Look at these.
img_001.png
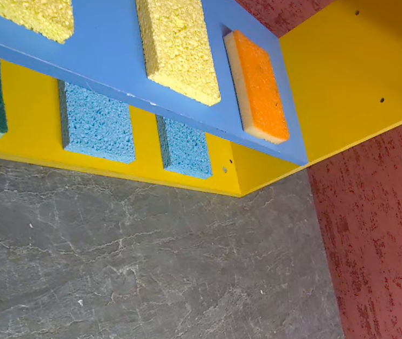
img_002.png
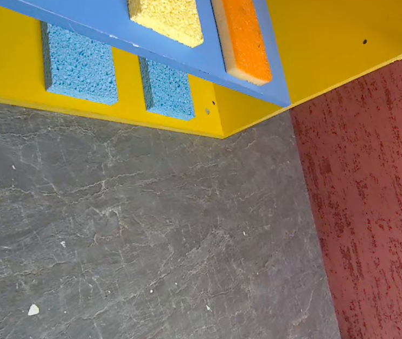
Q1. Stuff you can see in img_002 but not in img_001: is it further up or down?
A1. Down

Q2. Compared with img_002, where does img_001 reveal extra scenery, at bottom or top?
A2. Top

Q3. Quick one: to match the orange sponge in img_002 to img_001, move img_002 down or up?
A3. Down

